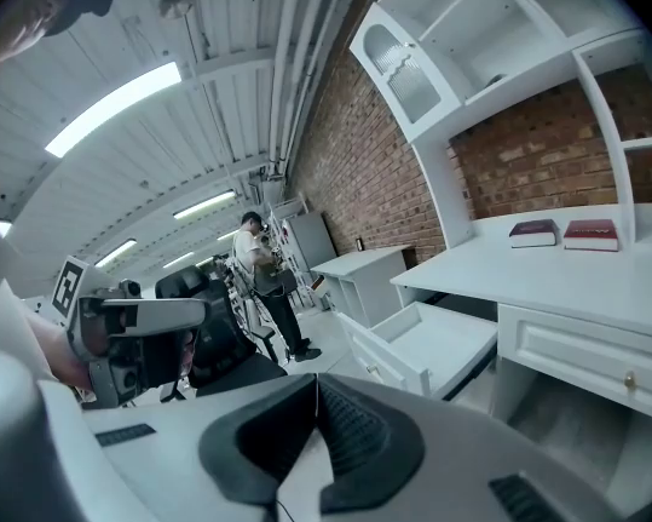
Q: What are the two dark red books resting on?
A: They are resting on a white desktop.
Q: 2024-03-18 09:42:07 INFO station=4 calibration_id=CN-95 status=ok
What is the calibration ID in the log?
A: The calibration ID is CN-95.
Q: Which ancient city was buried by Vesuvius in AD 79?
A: Pompeii was buried by the eruption of Vesuvius in AD 79.
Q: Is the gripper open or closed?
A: The gripper looks closed, with its black finger tips meeting.
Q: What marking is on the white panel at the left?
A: A black-and-white square code marker.
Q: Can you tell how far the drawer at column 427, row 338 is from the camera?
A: About 56 cm.
